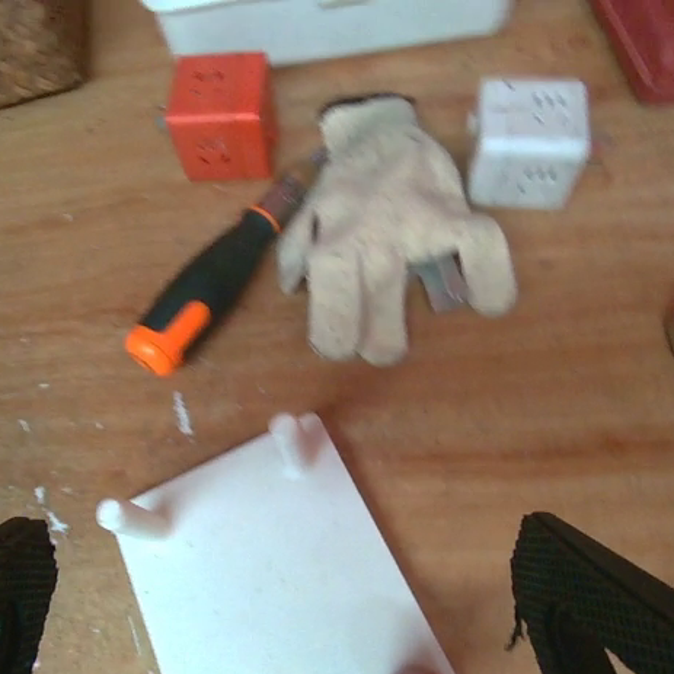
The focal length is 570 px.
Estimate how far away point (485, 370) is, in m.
0.31
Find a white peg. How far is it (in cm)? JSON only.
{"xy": [125, 517], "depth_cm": 23.5}
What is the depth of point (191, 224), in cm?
38.1
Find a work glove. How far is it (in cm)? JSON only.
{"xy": [385, 211], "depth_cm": 31.0}
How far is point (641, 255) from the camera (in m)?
0.33
